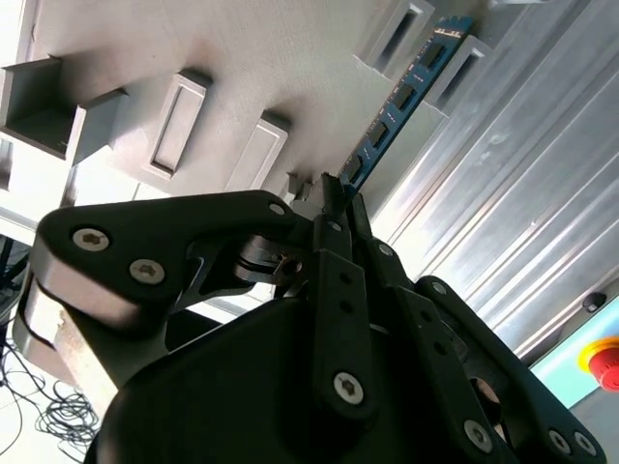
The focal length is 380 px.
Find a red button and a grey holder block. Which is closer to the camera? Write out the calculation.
Red button: pixel (603, 366), depth ≈ 25.8 cm
Grey holder block: pixel (186, 97), depth ≈ 19.8 cm
Comparison: 19.8 < 25.8
Answer: grey holder block
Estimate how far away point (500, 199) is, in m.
0.246
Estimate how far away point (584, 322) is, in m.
0.268
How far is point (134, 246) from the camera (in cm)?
8.0
